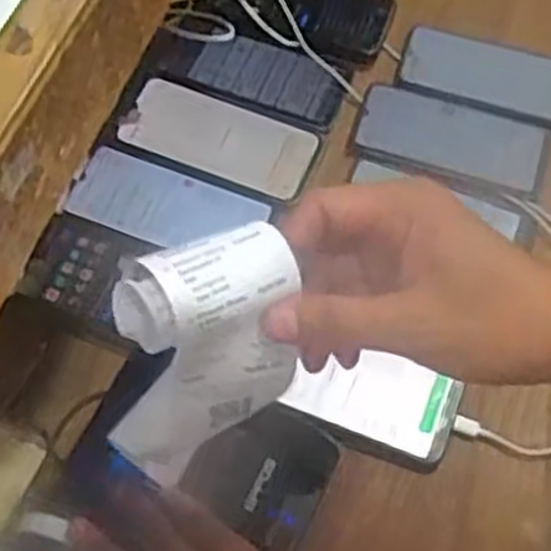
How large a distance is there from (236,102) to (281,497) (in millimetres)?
349

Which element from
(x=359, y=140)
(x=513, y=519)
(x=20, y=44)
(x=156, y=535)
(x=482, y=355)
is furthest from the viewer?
(x=359, y=140)

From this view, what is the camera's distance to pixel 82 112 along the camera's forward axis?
14.20 inches

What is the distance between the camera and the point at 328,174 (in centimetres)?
76.3

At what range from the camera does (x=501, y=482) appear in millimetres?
658

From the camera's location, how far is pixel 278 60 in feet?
2.676

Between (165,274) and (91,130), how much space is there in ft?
0.231

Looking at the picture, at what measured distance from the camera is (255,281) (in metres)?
0.363

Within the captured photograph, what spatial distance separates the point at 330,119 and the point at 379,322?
1.483ft

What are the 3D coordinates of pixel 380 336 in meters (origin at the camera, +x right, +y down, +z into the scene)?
(0.041, 0.024, 0.361)

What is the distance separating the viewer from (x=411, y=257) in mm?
364

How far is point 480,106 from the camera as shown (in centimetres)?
79.7

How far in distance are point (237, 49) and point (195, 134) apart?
97 millimetres

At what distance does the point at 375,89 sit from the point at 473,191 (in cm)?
12.4

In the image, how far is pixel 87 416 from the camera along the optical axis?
67.7 centimetres

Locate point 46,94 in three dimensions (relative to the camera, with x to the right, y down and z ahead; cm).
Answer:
(-8.0, -6.3, 32.6)

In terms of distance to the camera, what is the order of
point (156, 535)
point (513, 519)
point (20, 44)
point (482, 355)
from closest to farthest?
point (20, 44) → point (482, 355) → point (156, 535) → point (513, 519)

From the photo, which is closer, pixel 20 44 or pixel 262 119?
pixel 20 44

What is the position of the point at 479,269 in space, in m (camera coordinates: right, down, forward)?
(0.080, -0.002, 0.358)

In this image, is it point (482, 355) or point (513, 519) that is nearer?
point (482, 355)

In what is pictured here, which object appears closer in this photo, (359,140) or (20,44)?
(20,44)

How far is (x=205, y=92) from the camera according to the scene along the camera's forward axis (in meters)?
0.795

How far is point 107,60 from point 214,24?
458mm
